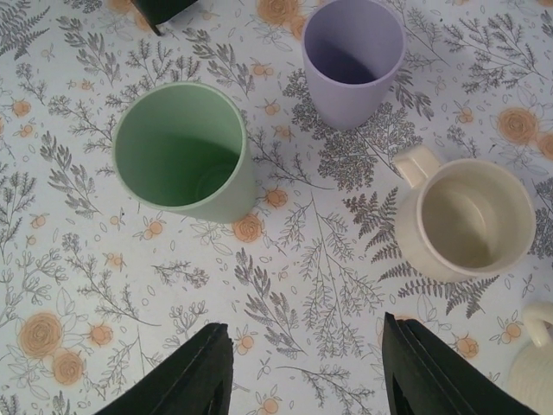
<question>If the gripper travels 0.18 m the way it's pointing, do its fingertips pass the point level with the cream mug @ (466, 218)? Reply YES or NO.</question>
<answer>NO.</answer>
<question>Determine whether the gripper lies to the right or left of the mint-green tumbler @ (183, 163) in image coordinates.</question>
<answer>right</answer>
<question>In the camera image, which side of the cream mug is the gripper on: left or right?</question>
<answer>left</answer>
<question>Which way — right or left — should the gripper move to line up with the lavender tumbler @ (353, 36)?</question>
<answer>right</answer>
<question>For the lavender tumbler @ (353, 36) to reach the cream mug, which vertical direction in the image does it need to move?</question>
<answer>down</answer>
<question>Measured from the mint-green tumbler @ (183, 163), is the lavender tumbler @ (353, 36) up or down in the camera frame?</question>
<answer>up</answer>
